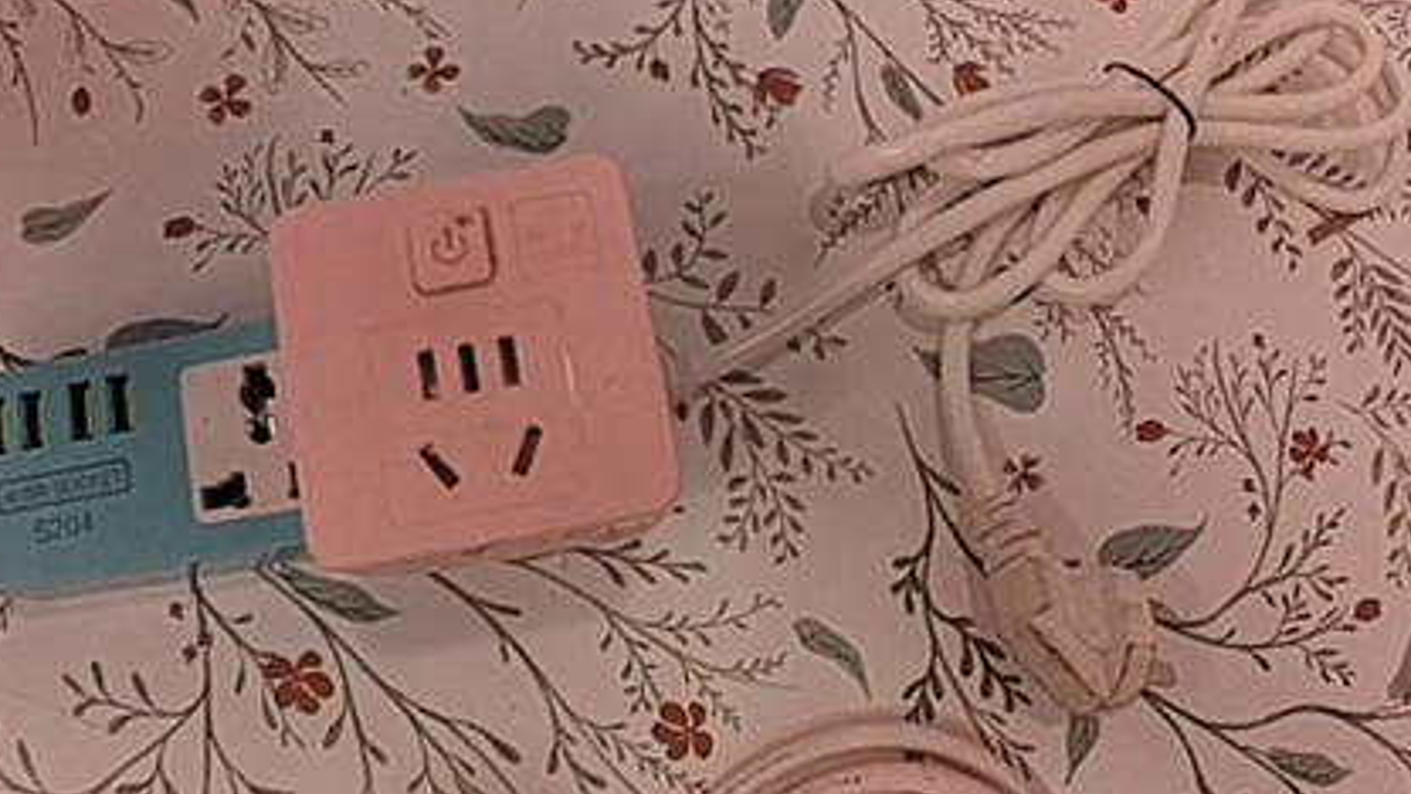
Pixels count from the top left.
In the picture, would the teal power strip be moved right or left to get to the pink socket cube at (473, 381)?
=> Right
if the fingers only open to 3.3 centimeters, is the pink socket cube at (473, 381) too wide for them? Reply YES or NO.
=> YES
